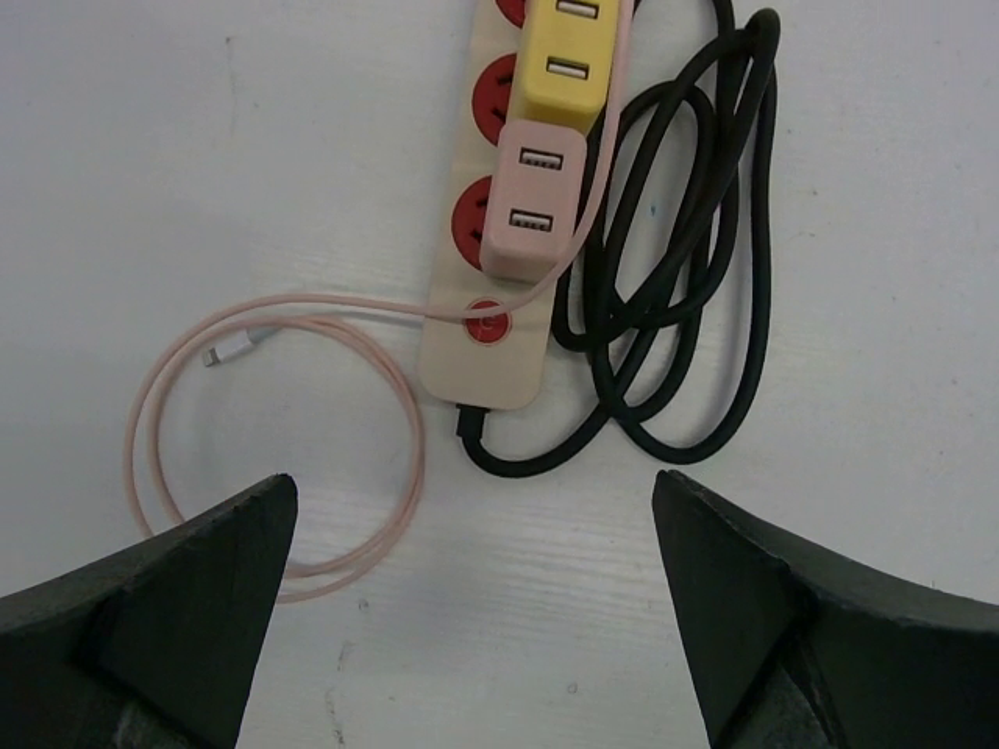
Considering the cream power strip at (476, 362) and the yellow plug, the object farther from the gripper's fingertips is the yellow plug.
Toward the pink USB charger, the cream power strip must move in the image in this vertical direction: up.
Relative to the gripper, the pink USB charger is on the right.
